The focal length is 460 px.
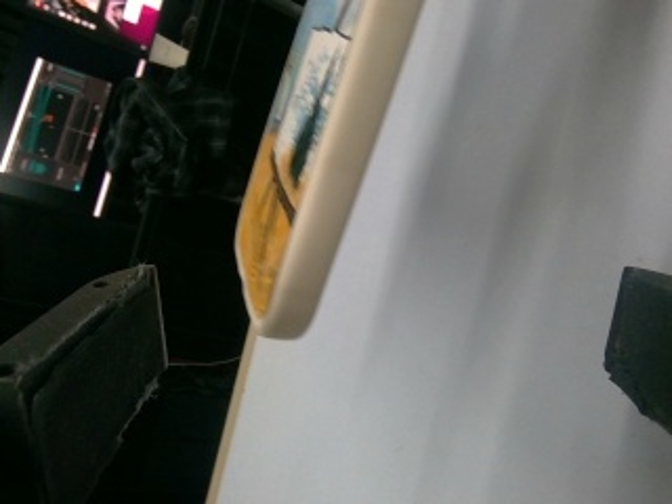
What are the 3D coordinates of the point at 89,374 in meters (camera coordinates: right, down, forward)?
(-0.036, 0.018, 0.068)

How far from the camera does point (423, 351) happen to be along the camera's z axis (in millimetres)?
218

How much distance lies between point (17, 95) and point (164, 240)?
57.1 cm

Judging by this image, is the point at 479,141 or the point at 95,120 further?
the point at 95,120

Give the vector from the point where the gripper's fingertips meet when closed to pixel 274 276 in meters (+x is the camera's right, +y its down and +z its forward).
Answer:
(-0.027, -0.002, 0.000)

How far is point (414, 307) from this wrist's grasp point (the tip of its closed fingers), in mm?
125

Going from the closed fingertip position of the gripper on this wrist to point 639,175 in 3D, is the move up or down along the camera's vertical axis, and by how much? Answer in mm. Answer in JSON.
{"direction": "up", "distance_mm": 33}

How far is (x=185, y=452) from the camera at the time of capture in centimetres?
117.8

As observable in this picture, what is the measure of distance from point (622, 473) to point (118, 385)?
0.452ft

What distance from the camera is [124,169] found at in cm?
96.5

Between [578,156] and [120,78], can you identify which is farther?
[120,78]

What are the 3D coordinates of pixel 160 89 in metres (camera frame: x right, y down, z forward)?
(-0.355, -0.331, 0.930)

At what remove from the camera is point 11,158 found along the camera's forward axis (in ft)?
3.99

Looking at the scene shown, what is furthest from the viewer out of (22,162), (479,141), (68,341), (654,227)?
(22,162)

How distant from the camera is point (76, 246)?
1.13 metres

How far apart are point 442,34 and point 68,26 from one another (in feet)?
4.55

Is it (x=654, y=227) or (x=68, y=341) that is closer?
(x=68, y=341)

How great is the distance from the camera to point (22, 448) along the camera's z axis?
57 millimetres

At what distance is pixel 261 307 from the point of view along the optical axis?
0.390ft

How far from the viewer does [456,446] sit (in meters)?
0.19

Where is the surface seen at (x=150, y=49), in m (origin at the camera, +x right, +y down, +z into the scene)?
(-0.464, -0.508, 1.144)

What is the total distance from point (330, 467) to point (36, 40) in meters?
1.46

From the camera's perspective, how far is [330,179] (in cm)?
10.1

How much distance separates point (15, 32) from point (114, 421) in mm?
1846

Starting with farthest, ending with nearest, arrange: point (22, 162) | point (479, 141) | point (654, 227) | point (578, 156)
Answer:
point (22, 162) > point (479, 141) > point (578, 156) > point (654, 227)

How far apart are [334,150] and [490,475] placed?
140 millimetres

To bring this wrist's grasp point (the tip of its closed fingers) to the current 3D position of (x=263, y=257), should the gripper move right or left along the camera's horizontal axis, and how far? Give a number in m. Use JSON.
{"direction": "left", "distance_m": 0.032}
